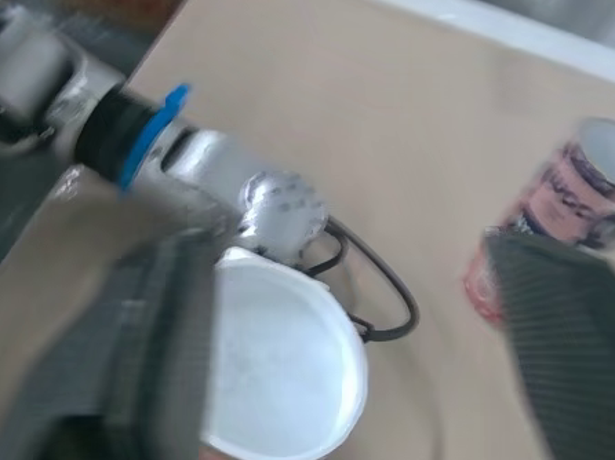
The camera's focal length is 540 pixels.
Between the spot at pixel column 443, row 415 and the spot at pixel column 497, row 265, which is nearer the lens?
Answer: spot at pixel column 497, row 265
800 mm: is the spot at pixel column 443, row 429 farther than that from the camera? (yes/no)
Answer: no
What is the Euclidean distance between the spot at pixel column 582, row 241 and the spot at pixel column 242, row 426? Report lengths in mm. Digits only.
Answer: 246
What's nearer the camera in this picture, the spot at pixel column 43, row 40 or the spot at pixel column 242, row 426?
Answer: spot at pixel column 242, row 426
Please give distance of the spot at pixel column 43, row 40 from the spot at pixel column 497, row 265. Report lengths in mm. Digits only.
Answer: 308
